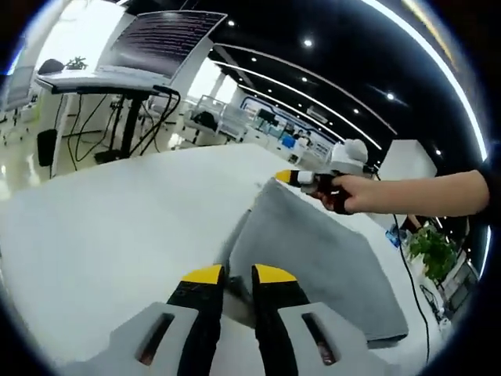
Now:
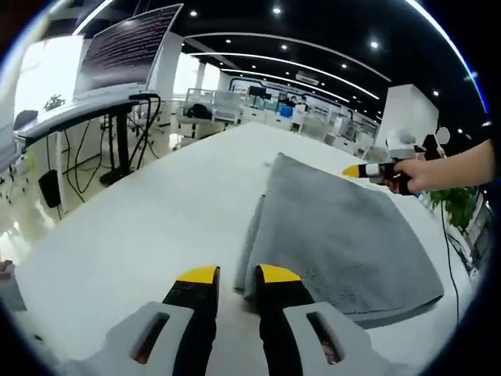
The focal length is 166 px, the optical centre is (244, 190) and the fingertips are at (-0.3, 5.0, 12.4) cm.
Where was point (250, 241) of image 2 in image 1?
[226, 253]
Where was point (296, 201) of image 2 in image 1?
[277, 222]
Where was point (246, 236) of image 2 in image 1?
[223, 247]
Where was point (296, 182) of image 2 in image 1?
[281, 205]
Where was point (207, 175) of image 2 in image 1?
[201, 180]
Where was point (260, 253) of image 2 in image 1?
[237, 266]
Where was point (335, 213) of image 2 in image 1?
[311, 240]
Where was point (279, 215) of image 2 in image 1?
[260, 231]
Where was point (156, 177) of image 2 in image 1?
[154, 168]
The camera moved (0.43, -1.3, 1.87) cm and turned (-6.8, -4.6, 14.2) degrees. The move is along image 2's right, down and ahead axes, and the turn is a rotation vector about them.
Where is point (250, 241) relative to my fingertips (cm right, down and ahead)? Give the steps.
Match in image 1: (226, 253)
Lens distortion: small
Corrected for the turn = (226, 253) rotated by (6.8, 4.6, -14.2) degrees = (253, 232)
Shift in y = 232 - 241 = -9 px, too small to triangulate
Estimated depth ≈ 16.3 cm
Right of the camera ≈ 0.5 cm
Down from the camera ≈ 5.2 cm
Offset = (right, down, depth) - fingertips = (0.5, 5.2, 16.3) - (-0.3, 5.0, 12.4) = (0.8, 0.2, 3.9) cm
Between the fingers? no
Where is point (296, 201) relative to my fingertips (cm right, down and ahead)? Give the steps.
Match in image 1: (277, 222)
Lens distortion: small
Corrected for the turn = (277, 222) rotated by (6.8, 4.6, -14.2) degrees = (295, 192)
Shift in y = 192 - 201 = -9 px, too small to triangulate
Estimated depth ≈ 24.6 cm
Right of the camera ≈ 7.9 cm
Down from the camera ≈ 1.8 cm
Offset = (right, down, depth) - fingertips = (7.9, 1.8, 24.6) - (-0.3, 5.0, 12.4) = (8.2, -3.2, 12.2) cm
Between the fingers? no
